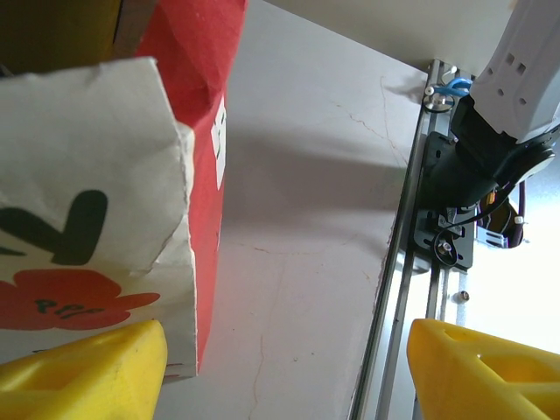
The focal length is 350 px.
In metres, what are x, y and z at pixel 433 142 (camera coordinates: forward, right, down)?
(0.457, 0.205, -0.090)

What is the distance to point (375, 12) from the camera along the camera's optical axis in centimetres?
58.1

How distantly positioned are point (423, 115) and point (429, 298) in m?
0.285

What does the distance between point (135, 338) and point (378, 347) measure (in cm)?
26.5

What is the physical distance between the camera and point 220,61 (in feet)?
0.250

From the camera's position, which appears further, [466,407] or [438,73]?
[438,73]

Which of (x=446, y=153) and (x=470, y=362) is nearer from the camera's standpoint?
(x=470, y=362)

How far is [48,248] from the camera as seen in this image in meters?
0.069

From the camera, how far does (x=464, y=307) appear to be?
1.118 ft

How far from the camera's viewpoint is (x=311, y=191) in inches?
14.79

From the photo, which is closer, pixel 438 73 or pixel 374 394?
pixel 374 394

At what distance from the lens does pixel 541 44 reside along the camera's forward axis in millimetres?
225

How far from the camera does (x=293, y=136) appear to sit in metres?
0.414

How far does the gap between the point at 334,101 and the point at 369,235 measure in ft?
0.682

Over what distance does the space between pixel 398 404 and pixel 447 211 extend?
0.212 m

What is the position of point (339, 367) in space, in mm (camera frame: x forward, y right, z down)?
(282, 48, 129)

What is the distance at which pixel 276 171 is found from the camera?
379 millimetres
